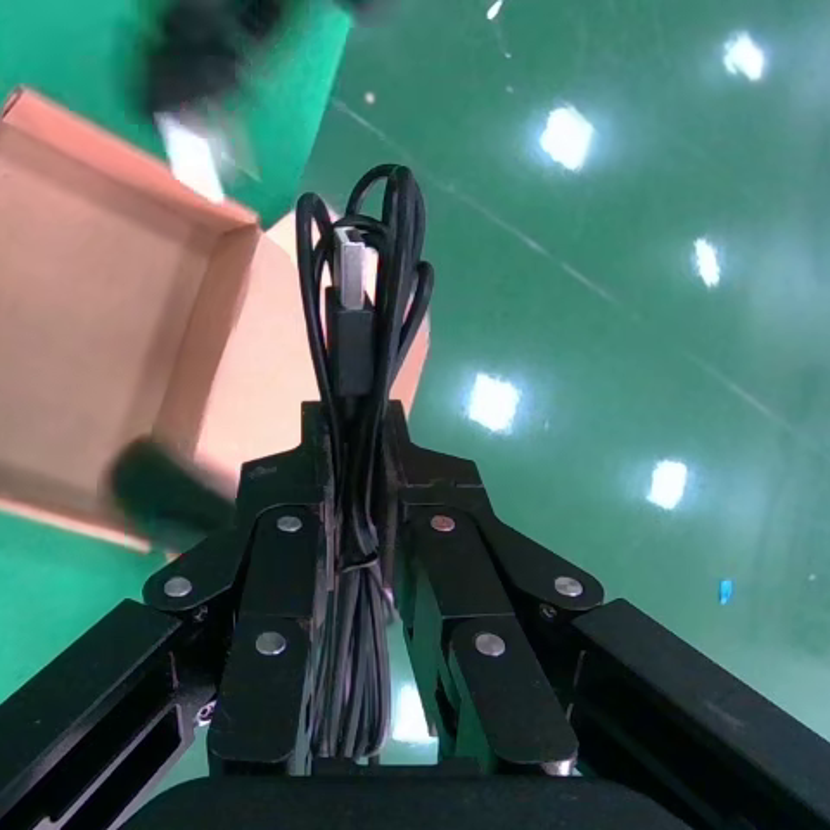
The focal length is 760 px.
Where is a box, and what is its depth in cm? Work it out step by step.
Location: (108, 329)
Edges: (50, 523), (182, 187)
Size in the image = √((182 - 50)² + (523 - 187)²) = 361 px
Real size ≈ 24.6 cm
Distance = focal length × real size / size in the image = 760 × 24.6 / 361 = 51.8 cm
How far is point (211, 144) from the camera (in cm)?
56.7
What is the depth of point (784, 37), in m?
1.061
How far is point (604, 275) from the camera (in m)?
0.843
